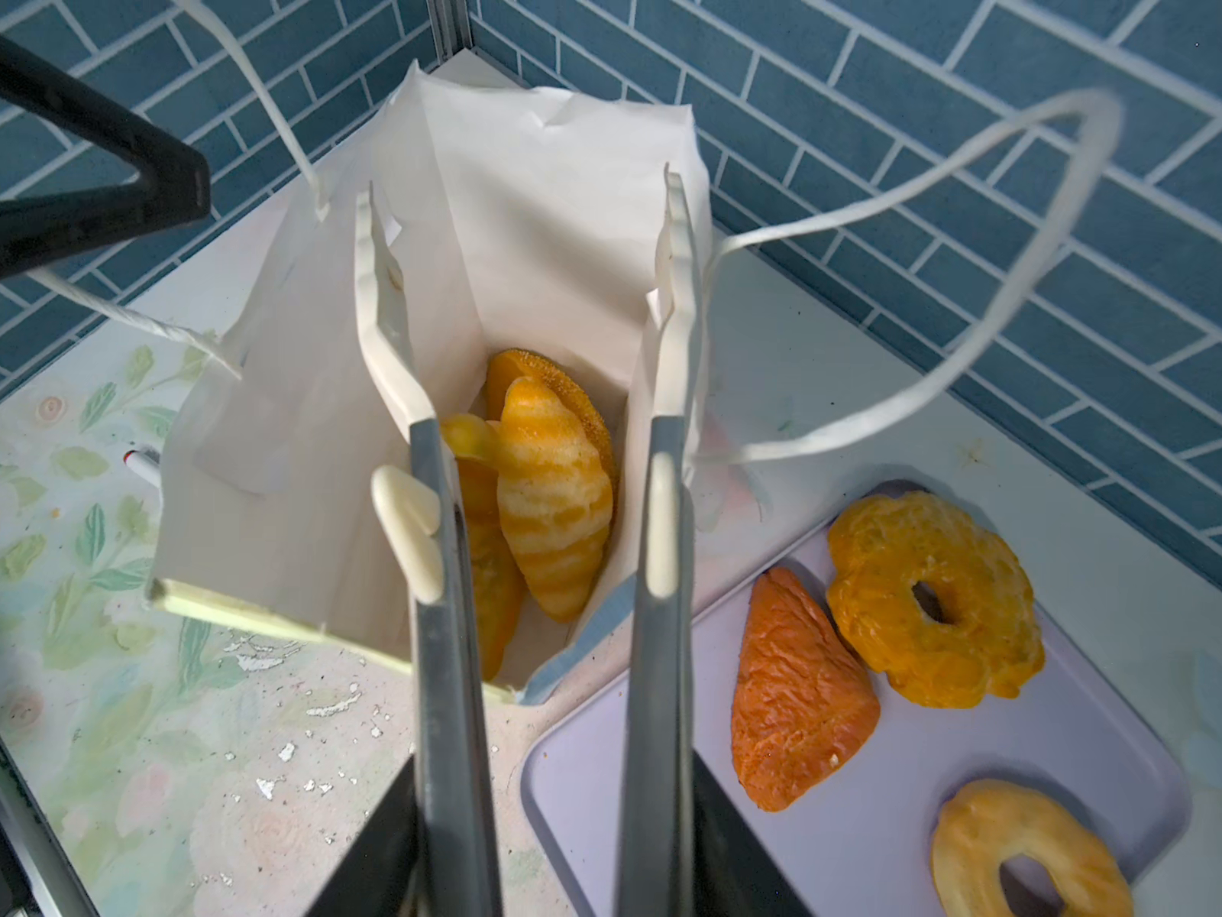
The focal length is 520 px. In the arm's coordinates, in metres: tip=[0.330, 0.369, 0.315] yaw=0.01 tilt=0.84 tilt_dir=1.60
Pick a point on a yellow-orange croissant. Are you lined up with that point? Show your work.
Yellow-orange croissant: pixel (555, 491)
Spot straight below the gripper: (550, 715)
Offset right in the image: about 0.005 m
Offset up in the image: about 0.104 m
Image right, in the arm's axes = (cos(yaw), sin(yaw)) = (cos(0.01), sin(0.01)) = (1.000, 0.010)
Image up, in the arm's axes = (-sin(yaw), cos(yaw)) = (-0.010, 1.000)
Move = offset right * image right + offset up * image up = 0.005 * (1.000, 0.010) + 0.104 * (-0.010, 1.000) = (0.004, 0.104) m
Goal = tip + move = (0.330, 0.369) + (0.004, 0.104) = (0.334, 0.473) m
Distance to move = sqrt(0.004^2 + 0.104^2) = 0.104 m
Lined up (within 0.02 m)? 0.104 >= 0.02, so no
